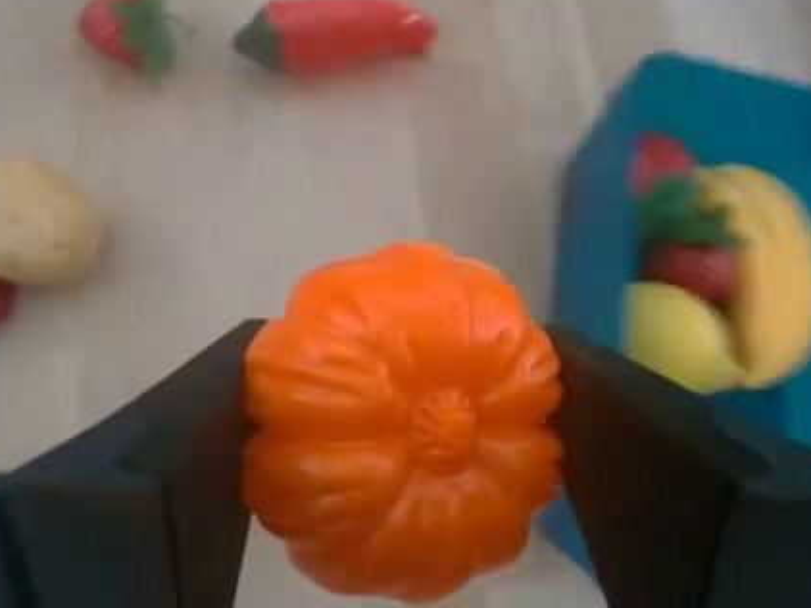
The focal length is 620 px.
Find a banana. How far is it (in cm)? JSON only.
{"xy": [779, 310], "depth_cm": 24.0}
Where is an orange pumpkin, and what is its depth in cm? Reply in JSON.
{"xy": [404, 453], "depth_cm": 8.2}
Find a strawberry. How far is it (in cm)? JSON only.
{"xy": [125, 20], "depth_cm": 24.1}
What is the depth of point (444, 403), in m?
0.083
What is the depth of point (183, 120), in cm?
26.2
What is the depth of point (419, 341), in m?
0.084
